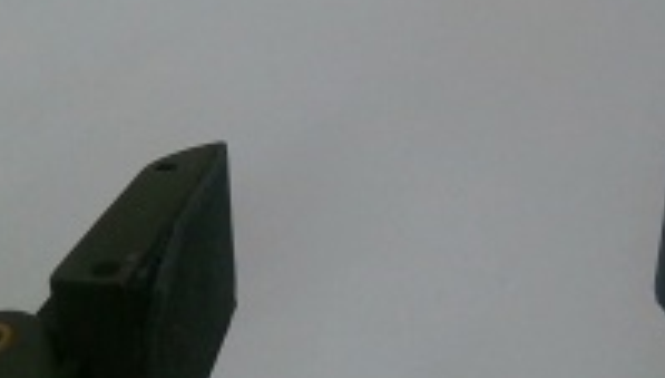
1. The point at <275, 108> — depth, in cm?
Approximately 27.9 cm
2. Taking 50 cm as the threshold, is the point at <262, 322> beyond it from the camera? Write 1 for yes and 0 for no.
0
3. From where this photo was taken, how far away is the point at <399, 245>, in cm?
Approximately 25.6 cm
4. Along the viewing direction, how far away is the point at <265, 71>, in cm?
Approximately 28.8 cm
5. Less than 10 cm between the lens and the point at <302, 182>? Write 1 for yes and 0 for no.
0
